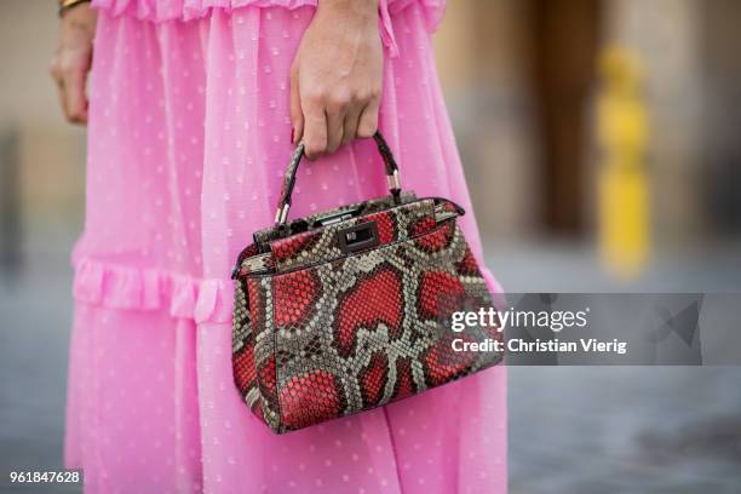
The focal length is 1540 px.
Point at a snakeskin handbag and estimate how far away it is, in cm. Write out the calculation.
Pixel: (354, 306)
Edges: (235, 374), (465, 243)
Size in the image = √((465 - 235)² + (374 - 243)²) = 265 px
True size ≈ 23.9 cm
Distance = focal length × true size / size in the image = 1540 × 23.9 / 265 = 138.9 cm
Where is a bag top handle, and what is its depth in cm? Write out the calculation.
Pixel: (298, 159)
Edges: (281, 190), (395, 161)
Size in the image = √((395 - 281)² + (190 - 161)²) = 118 px
True size ≈ 10.9 cm
Distance = focal length × true size / size in the image = 1540 × 10.9 / 118 = 142.3 cm
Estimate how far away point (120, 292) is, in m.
1.550
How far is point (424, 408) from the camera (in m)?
1.500
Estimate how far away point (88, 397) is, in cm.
157.6
